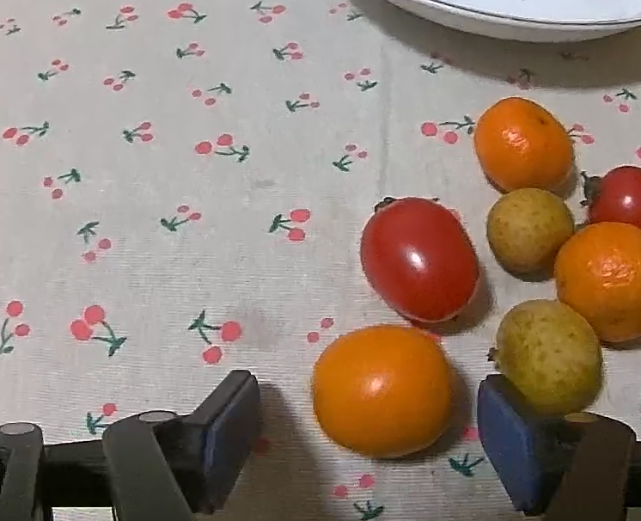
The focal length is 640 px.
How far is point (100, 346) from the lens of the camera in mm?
182

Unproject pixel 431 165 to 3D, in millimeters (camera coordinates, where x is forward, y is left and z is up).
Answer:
(215, -38, 32)

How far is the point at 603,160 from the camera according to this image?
21.3cm

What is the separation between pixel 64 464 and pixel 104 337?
0.317ft

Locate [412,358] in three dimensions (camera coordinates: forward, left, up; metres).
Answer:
(0.143, -0.020, -0.022)

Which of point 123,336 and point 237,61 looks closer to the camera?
point 123,336

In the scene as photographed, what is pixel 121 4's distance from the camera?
274mm

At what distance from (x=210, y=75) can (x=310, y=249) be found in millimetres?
92

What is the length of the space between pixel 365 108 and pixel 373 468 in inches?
5.12

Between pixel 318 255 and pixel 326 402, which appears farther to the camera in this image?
pixel 318 255

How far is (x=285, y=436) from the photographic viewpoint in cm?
16.8

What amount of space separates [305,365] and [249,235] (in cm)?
4.7

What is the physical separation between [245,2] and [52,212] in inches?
5.17

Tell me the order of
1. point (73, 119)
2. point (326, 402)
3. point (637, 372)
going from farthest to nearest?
point (73, 119) > point (637, 372) > point (326, 402)

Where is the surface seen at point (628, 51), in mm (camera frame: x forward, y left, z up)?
(247, -134, 92)

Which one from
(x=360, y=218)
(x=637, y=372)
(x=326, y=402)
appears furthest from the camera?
(x=360, y=218)

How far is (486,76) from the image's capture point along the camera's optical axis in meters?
0.24

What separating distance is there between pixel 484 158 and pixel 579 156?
4.3 centimetres

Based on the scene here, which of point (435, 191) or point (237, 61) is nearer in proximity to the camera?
point (435, 191)

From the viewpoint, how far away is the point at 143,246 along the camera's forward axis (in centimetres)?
20.0

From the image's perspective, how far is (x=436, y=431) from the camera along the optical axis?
14.7 centimetres

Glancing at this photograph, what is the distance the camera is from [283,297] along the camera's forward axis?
19.0cm

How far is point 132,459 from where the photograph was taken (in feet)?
0.30
